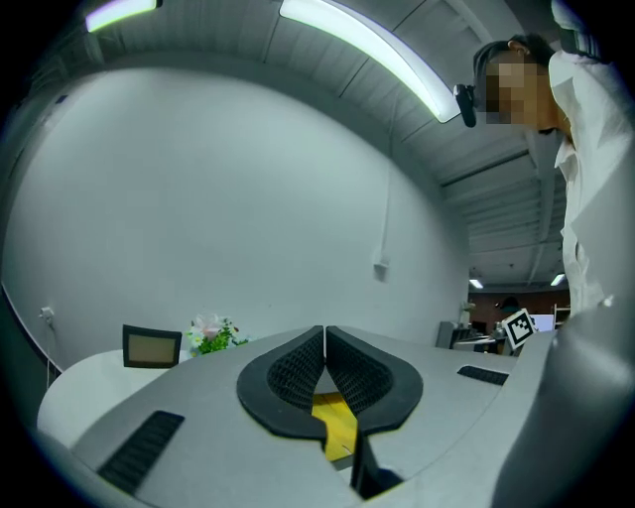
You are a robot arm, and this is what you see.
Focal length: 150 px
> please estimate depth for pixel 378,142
~38.6 inches
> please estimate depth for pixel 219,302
~19.2 inches
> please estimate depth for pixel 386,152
~39.4 inches
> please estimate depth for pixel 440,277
~45.3 inches
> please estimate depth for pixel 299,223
~25.7 inches
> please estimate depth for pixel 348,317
~27.9 inches
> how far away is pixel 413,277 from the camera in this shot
~37.8 inches
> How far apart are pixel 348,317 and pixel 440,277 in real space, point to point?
~41.9 inches
